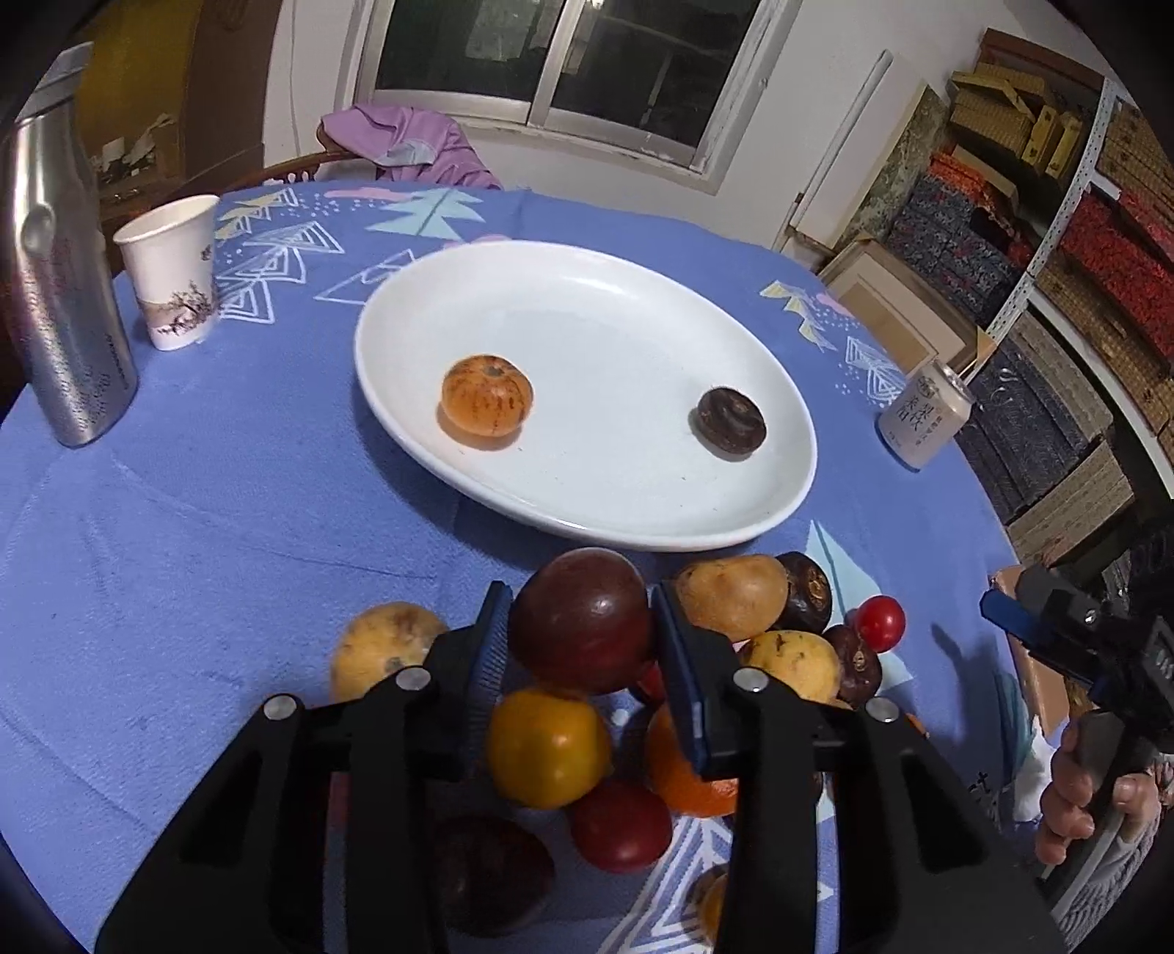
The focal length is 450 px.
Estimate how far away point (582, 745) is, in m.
0.103
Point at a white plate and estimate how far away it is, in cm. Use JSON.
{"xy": [617, 349], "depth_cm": 28.2}
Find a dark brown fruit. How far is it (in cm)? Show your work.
Position in the image: (731, 422)
Opposite edges: (699, 400), (763, 443)
Span in pixels = sqrt((763 - 699)^2 + (443 - 400)^2) = 77 px
Physical span: about 4.2 cm
Depth = focal length * physical span / span in pixels = 450 * 4.2 / 77 = 24.5 cm
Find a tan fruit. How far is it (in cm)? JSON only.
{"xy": [389, 637], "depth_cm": 11.7}
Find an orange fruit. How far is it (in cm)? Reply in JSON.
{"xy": [687, 793], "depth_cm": 10.8}
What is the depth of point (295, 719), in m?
0.061
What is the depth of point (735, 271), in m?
0.480
